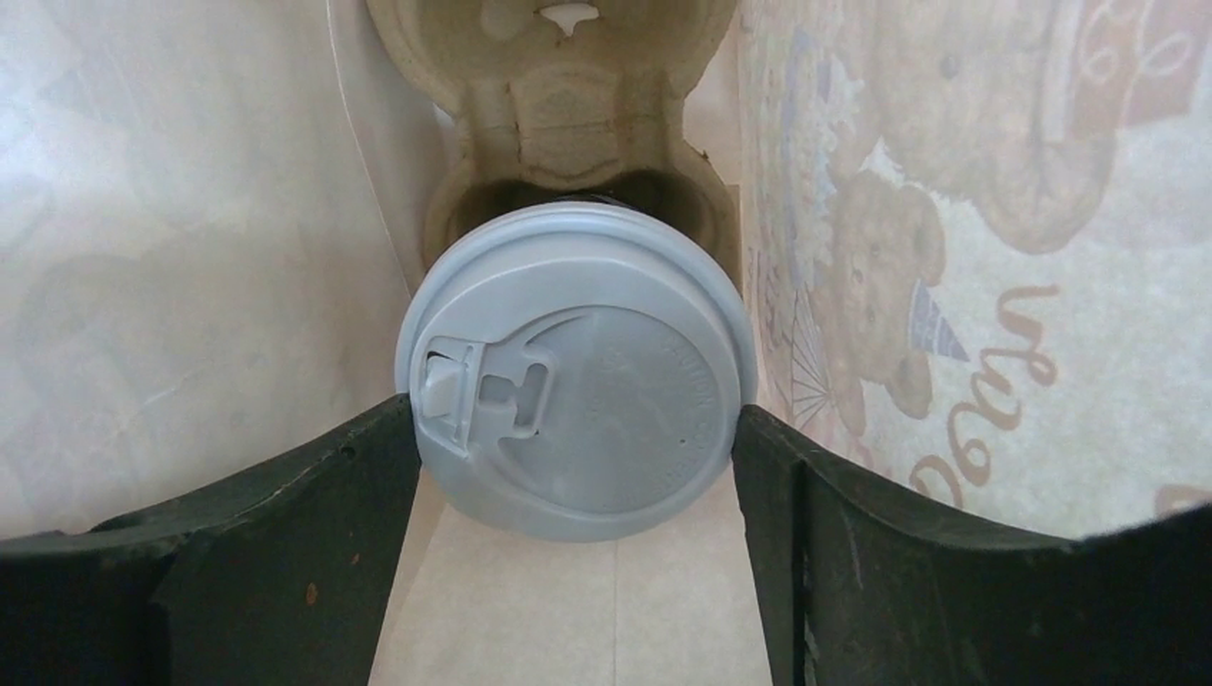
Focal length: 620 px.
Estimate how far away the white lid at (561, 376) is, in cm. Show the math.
True span ≈ 8.0 cm
Edges: (415, 427), (745, 313)
Span in pixels = √((745 - 415)² + (427 - 313)²) = 349 px
Distance from the camera = focal length · true span / span in pixels = 620 · 8.0 / 349 = 14.2 cm
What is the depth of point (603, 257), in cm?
13.1
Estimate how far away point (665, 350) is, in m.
0.137
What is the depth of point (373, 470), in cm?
11.8
